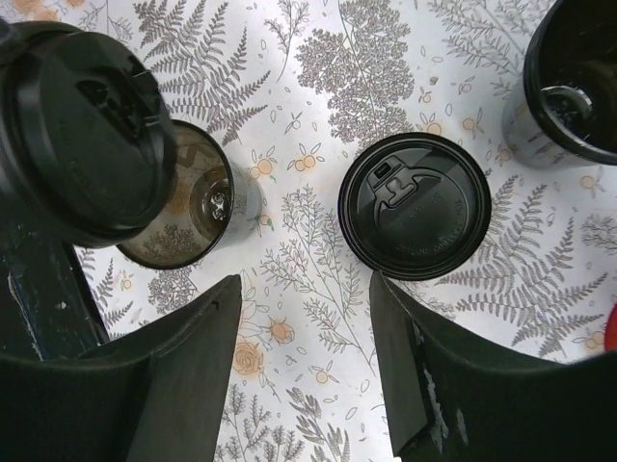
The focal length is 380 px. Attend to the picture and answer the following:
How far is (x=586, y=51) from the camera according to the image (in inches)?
8.76

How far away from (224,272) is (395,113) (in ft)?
0.609

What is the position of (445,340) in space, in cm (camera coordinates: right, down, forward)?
(3.1, 2.4, 8.4)

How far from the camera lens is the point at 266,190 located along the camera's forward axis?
0.306m

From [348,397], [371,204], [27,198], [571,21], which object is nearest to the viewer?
[27,198]

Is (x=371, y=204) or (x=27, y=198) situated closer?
(x=27, y=198)

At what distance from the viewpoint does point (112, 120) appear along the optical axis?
151 millimetres

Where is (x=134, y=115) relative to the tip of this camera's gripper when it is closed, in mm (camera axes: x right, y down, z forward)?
(-75, -72, 16)

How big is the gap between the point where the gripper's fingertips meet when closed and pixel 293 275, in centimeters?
15.3

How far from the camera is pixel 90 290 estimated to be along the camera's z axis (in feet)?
1.130

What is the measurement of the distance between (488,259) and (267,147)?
188mm

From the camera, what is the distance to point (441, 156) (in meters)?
0.240

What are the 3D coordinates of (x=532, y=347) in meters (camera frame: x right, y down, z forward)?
(0.157, 0.079, 0.264)

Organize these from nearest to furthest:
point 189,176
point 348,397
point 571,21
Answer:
1. point 571,21
2. point 348,397
3. point 189,176

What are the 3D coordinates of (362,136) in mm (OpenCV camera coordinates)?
(41, -76, 289)

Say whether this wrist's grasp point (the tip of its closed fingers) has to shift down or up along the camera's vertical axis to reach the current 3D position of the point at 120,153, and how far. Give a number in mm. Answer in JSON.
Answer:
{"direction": "up", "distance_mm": 52}

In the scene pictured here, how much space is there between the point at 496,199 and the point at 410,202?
0.238 ft

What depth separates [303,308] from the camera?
11.80 inches

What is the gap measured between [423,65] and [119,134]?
22.2cm

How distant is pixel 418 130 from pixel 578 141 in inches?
5.02

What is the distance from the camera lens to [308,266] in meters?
0.299

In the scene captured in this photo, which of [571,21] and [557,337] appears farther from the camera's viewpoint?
[557,337]

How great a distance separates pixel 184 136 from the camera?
23.0 cm

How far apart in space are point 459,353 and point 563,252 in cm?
23.6

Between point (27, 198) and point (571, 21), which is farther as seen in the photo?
point (571, 21)

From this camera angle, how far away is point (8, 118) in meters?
0.116

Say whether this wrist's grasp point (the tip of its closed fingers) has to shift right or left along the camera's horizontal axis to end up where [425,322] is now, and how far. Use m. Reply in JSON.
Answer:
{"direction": "right", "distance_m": 0.031}
